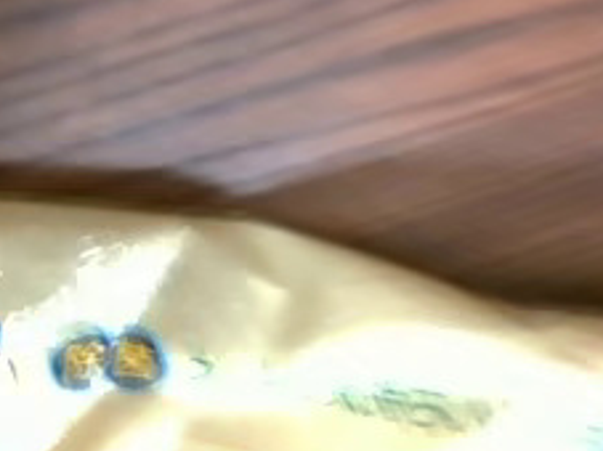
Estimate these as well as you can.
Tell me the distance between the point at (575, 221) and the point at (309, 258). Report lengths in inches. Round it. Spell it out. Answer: Two inches.
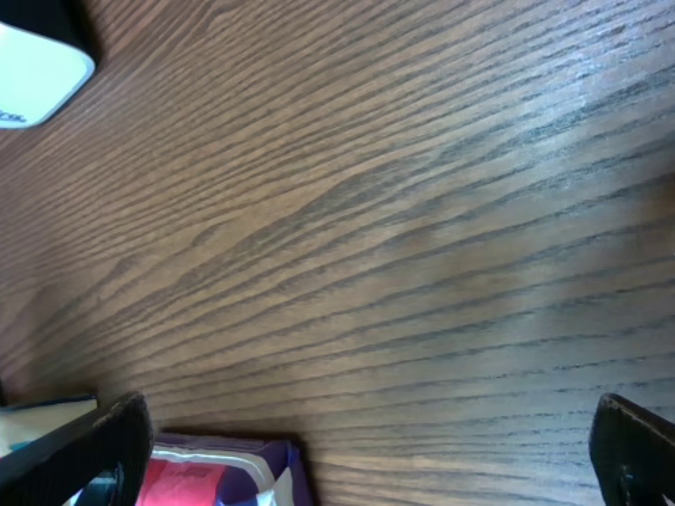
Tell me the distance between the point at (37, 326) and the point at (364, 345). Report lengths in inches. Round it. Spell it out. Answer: Eleven inches.
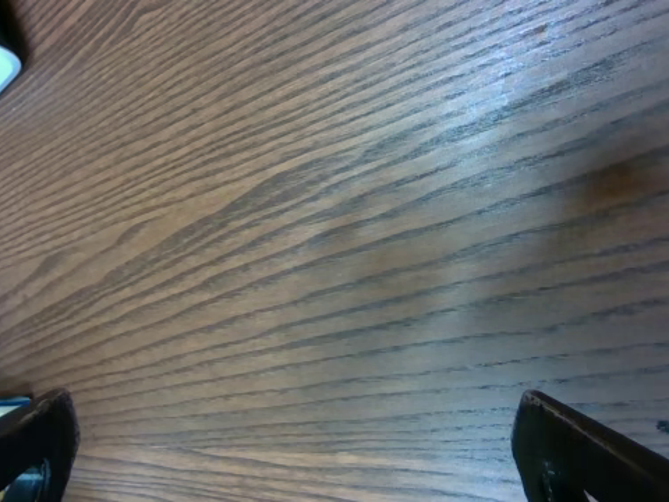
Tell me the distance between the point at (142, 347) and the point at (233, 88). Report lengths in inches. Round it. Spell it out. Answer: Six inches.
